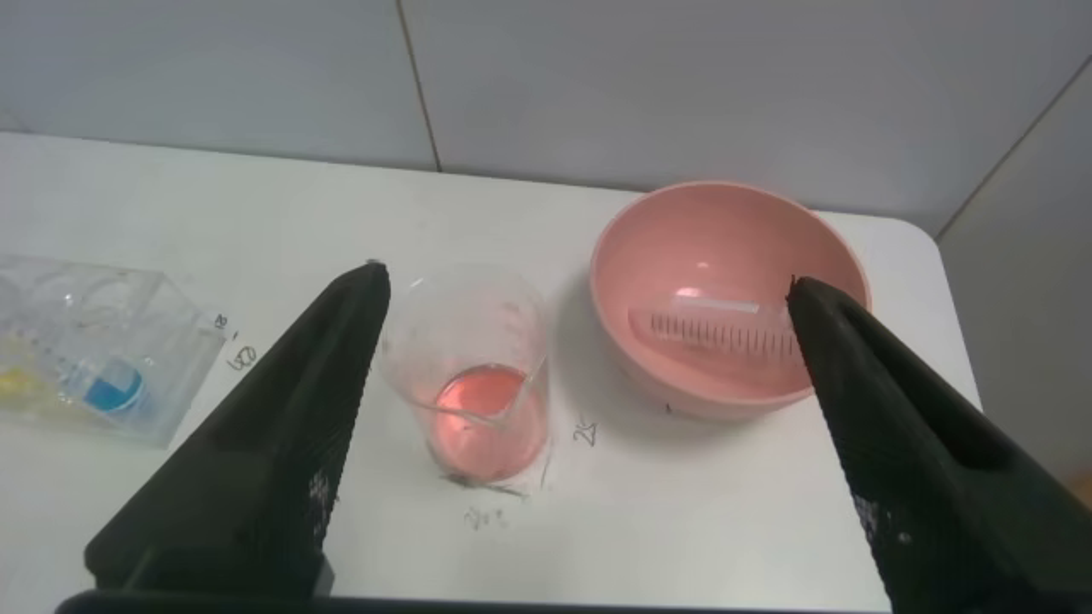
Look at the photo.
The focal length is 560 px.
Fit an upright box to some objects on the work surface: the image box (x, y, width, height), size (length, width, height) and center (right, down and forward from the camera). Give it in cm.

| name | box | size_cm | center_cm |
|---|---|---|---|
| pink bowl | [590, 181, 280, 239] | [15.3, 13.8, 7.6] | [9.6, 0.3, 33.2] |

